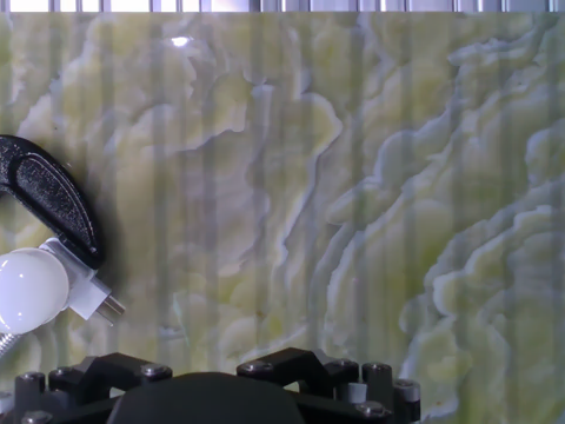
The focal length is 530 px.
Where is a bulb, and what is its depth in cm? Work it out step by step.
Position in the image: (20, 289)
Edges: (3, 254), (38, 325)
Apparent size = √((38 − 3)² + (325 − 254)²) = 79 px
Real size ≈ 4.7 cm
Distance = focal length × real size ÷ apparent size = 530 × 4.7 ÷ 79 = 31.5 cm
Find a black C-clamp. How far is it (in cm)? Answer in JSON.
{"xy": [0, 165], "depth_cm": 40.1}
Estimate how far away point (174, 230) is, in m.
0.419
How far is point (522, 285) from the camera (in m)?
0.426
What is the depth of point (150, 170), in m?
0.419
